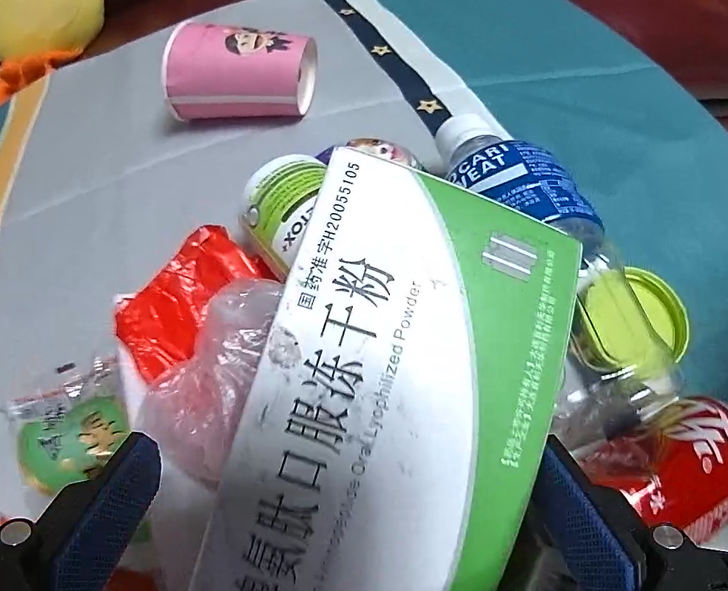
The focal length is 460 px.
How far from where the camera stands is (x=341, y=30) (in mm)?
346

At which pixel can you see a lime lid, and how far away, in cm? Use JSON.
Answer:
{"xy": [635, 316], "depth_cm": 19.1}

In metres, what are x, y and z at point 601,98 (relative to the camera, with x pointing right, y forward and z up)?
(0.179, 0.284, 0.148)

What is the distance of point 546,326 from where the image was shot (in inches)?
4.26

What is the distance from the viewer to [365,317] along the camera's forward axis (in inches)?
4.02

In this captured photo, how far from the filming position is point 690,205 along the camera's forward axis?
0.754 feet

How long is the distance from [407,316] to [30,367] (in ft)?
0.709

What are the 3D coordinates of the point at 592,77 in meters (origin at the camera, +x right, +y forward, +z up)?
(0.183, 0.299, 0.174)

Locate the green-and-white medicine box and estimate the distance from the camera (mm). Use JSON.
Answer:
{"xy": [376, 427], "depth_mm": 97}

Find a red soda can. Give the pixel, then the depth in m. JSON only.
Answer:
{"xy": [686, 464], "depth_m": 0.105}

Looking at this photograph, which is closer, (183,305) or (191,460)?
(191,460)

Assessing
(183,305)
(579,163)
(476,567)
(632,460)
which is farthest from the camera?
(579,163)

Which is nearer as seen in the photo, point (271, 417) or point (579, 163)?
point (271, 417)

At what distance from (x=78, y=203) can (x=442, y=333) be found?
0.886 feet

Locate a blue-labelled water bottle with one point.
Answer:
(531, 183)

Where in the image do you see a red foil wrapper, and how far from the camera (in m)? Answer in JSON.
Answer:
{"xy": [183, 301], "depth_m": 0.174}

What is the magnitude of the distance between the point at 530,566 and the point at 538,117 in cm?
26.9

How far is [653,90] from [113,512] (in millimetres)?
422

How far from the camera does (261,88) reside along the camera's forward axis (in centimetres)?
24.6

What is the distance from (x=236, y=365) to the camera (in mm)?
142

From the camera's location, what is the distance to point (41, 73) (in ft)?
1.448

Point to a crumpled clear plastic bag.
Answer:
[228,367]

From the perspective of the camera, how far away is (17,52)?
456 mm
